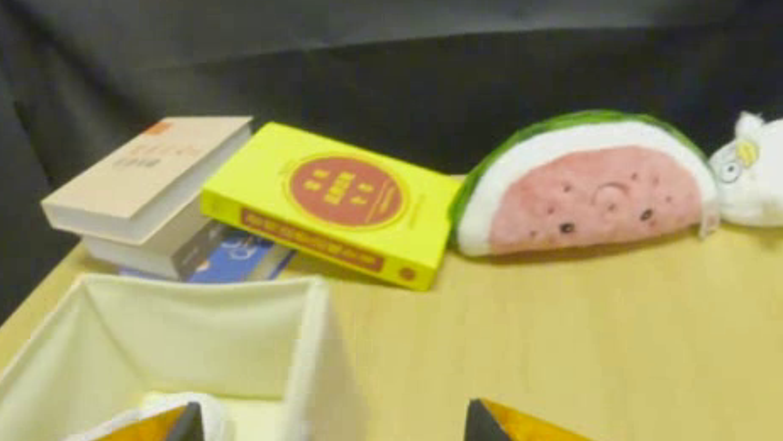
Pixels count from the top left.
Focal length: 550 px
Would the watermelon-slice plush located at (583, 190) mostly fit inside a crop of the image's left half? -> No.
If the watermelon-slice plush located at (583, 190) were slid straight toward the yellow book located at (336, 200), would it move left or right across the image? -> Left.
